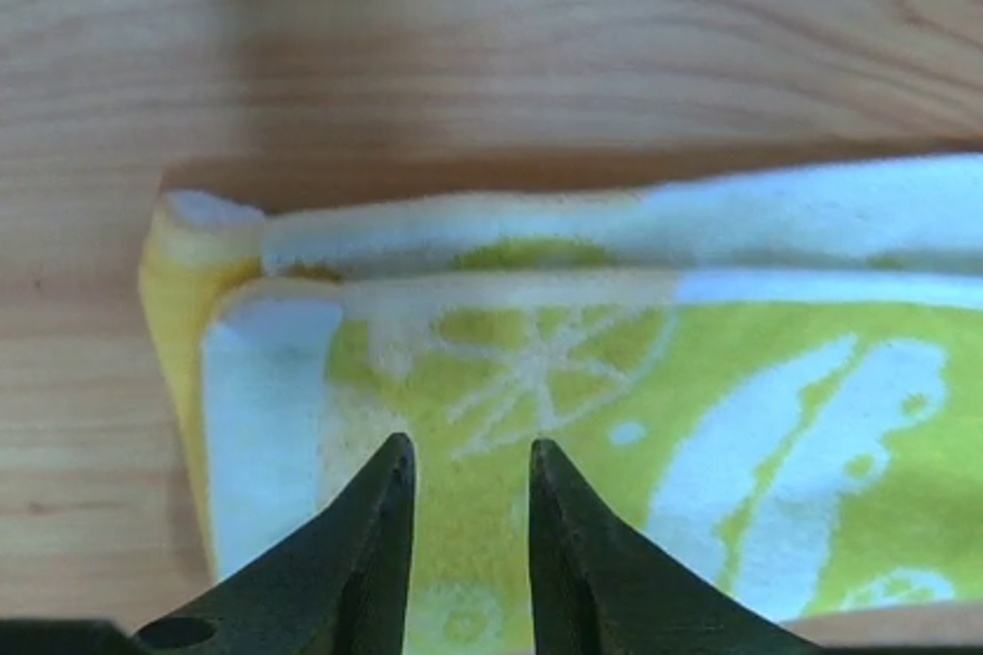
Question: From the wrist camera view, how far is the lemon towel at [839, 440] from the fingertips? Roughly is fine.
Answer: 92 millimetres

